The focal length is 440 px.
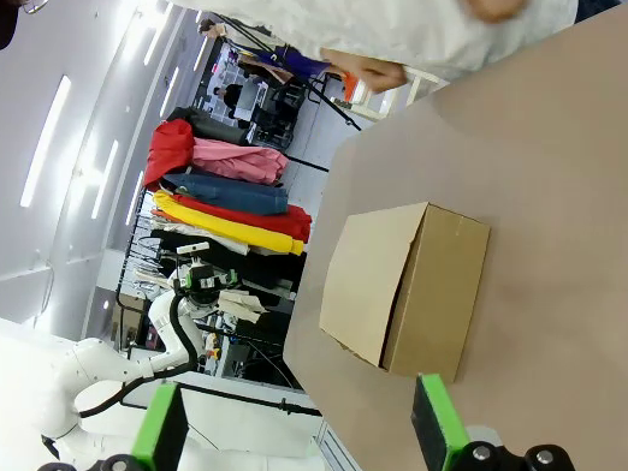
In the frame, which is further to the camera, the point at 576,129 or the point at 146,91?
the point at 146,91

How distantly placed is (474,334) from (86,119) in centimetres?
432.8

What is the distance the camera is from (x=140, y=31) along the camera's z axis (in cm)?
445.8

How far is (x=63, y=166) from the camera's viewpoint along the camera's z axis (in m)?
3.560

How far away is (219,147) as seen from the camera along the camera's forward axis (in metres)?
2.136

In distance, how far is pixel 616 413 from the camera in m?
0.246

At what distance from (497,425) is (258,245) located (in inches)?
67.19

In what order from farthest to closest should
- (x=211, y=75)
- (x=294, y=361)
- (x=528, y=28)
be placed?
(x=211, y=75) > (x=294, y=361) > (x=528, y=28)

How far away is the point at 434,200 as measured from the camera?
0.608 meters

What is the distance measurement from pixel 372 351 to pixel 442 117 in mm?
387

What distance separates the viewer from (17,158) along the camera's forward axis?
2.601 metres

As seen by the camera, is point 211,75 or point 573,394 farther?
point 211,75

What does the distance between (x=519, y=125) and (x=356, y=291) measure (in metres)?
0.288

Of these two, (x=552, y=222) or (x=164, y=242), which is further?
(x=164, y=242)

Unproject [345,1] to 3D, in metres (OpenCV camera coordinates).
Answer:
(0.045, -0.308, 0.517)

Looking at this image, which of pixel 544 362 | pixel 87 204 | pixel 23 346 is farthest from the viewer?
pixel 87 204

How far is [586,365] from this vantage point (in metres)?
0.290

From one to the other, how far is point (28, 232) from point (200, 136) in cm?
210.7

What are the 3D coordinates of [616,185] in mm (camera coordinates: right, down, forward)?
(255, -46, 305)

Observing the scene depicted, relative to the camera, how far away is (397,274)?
0.459m

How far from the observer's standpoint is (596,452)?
249 millimetres

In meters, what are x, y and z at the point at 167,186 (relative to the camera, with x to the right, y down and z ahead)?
(-0.718, -0.247, 2.066)

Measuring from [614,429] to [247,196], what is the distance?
1904 millimetres
